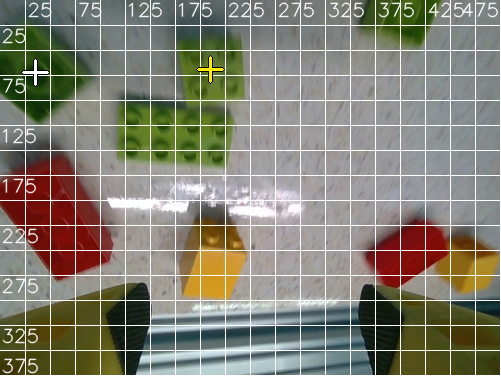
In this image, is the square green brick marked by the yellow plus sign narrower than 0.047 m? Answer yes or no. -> yes
